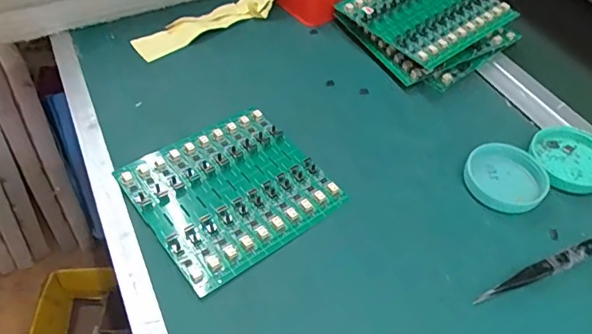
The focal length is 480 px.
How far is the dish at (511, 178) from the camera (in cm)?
39.3
